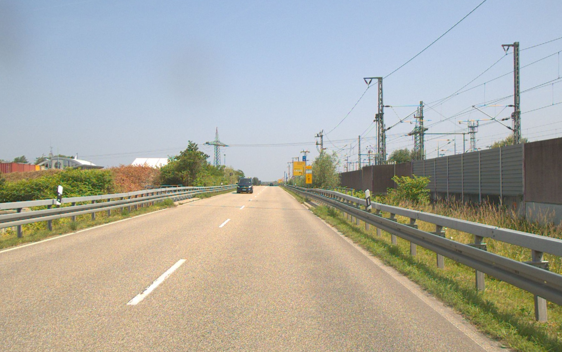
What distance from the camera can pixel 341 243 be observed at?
46.6 ft

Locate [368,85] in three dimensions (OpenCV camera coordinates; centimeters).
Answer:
(799, -783, 5000)

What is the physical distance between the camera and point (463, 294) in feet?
23.7

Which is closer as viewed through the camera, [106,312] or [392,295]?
[106,312]

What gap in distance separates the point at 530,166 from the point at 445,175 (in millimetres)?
11216

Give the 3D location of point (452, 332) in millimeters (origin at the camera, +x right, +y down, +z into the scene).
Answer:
(1800, 1559, 5750)

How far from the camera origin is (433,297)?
7.57 metres

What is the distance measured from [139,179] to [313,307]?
5337 centimetres

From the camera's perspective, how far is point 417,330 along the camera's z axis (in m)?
5.87

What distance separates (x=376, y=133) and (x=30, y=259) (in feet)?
139

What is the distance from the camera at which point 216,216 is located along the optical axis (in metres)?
24.8

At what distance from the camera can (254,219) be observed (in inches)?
898

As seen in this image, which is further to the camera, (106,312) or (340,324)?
(106,312)

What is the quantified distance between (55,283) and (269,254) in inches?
192

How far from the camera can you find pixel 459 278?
919 cm

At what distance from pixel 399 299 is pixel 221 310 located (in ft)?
7.85

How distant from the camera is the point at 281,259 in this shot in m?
11.1

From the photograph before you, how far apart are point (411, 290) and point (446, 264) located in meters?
3.82

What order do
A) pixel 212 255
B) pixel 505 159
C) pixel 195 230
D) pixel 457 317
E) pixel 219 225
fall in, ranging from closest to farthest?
pixel 457 317
pixel 212 255
pixel 195 230
pixel 219 225
pixel 505 159

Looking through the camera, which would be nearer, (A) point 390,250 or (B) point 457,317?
(B) point 457,317

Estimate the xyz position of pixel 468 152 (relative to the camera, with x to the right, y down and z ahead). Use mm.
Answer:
(9751, -1132, 28532)

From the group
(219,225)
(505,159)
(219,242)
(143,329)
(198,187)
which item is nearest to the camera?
(143,329)

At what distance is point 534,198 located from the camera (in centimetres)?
2098
